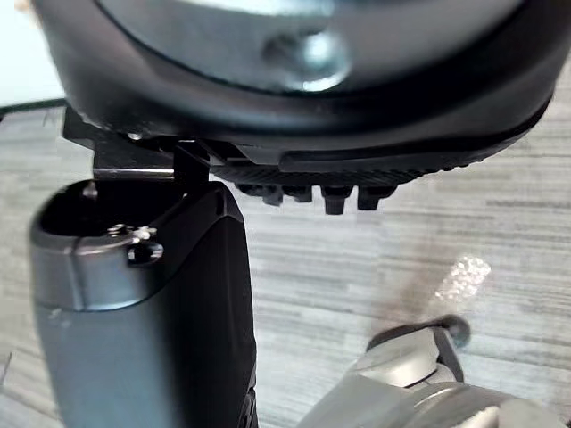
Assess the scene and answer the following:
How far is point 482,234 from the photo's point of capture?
1.768ft

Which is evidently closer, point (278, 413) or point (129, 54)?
point (129, 54)

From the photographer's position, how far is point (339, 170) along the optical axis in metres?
0.075

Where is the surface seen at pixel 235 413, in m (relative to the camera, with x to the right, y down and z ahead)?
(-0.015, 0.052, 0.071)

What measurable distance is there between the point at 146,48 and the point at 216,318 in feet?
0.184

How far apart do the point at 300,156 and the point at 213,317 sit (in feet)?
0.145

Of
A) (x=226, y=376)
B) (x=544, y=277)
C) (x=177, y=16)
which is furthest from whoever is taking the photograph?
(x=544, y=277)

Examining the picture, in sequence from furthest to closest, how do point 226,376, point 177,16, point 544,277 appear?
point 544,277 > point 226,376 > point 177,16

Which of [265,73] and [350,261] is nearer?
[265,73]

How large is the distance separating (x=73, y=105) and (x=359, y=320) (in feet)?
2.034

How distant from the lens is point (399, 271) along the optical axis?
575mm

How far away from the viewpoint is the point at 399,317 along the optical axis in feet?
1.850

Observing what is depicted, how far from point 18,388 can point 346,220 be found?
3.871 feet

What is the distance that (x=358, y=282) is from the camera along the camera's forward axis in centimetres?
59.9

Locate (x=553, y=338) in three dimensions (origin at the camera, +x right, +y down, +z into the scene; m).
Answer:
(0.480, 0.221, 0.482)

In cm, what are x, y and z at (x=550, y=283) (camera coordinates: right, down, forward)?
(48.2, 12.2, 49.5)

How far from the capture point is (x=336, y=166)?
0.072 metres

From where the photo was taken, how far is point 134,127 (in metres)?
0.057

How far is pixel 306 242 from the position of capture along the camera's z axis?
0.647 meters

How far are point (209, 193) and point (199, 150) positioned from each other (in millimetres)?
11

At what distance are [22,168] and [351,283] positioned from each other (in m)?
1.233

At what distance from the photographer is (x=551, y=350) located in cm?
48.0
